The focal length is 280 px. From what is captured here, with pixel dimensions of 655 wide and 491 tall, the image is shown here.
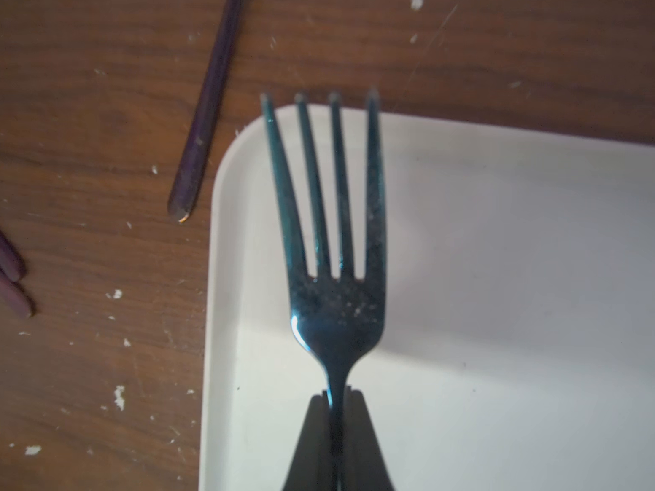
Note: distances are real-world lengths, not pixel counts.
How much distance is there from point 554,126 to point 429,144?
0.137 feet

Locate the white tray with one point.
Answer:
(523, 301)

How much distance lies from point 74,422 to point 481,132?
0.255 m

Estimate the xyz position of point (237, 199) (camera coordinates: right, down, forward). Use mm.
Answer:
(-37, -18, 116)

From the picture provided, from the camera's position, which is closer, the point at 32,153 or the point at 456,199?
the point at 456,199

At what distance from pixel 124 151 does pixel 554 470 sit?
227 mm

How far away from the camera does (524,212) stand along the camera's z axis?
104mm

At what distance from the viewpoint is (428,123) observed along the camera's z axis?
102 mm

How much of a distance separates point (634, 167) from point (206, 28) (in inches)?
6.34

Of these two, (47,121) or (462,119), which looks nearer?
(462,119)

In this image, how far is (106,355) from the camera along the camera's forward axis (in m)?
0.152

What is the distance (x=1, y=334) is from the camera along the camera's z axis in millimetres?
163

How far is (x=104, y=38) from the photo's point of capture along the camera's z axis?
121mm

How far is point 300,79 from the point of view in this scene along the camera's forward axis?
0.362 feet

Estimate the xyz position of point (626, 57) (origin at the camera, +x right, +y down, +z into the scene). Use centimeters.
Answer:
(9.6, -5.6, 9.3)

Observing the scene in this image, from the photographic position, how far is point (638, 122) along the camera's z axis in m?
0.096

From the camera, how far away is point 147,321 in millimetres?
143
